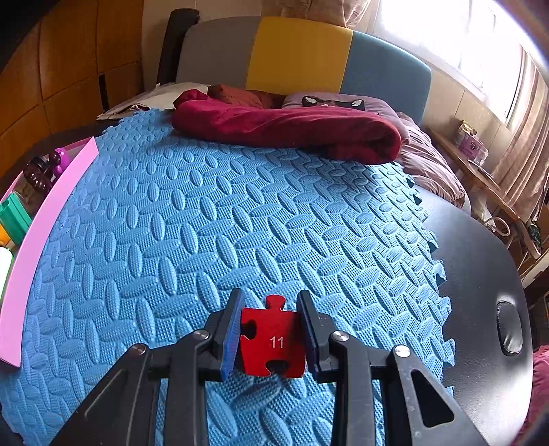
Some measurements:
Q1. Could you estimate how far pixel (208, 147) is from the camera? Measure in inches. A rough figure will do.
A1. Approx. 10 in

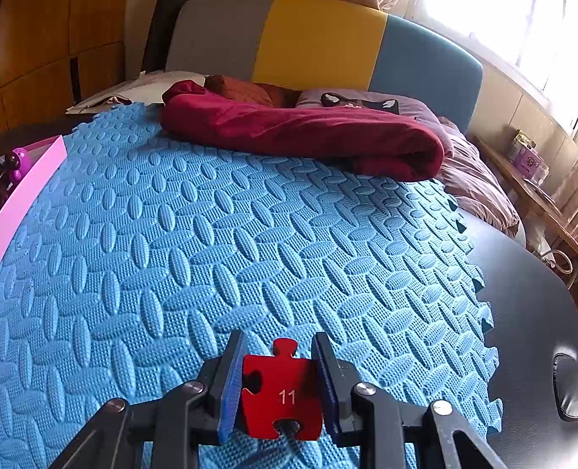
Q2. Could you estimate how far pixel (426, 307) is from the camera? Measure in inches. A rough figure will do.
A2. Approx. 7 in

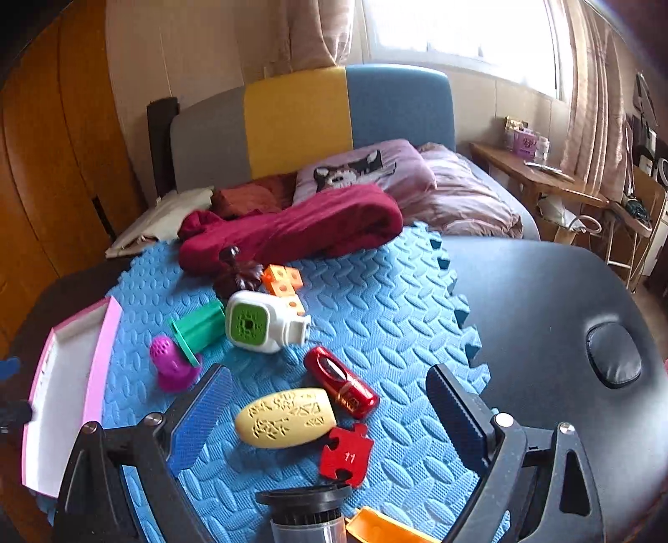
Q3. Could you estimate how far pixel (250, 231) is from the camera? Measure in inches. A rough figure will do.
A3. Approx. 14 in

